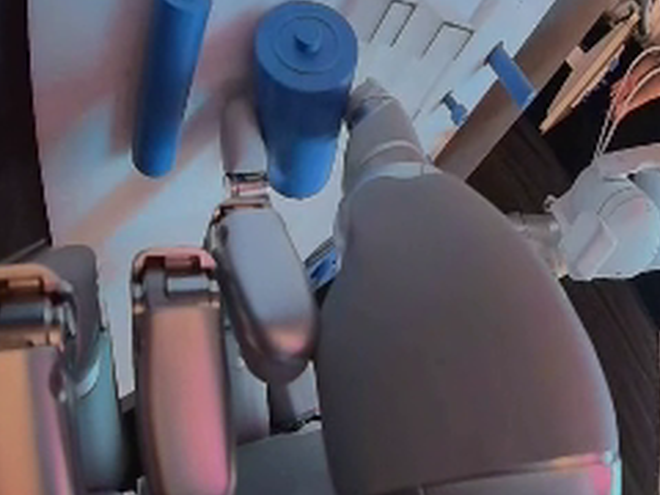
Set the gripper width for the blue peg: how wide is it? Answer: To fit around the blue peg, the fingers should spread 2.9 cm.
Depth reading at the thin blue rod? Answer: From where the picture was taken, the thin blue rod is about 8.5 cm away.
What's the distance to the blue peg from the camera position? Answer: The blue peg has a depth from the camera of 10.5 cm.
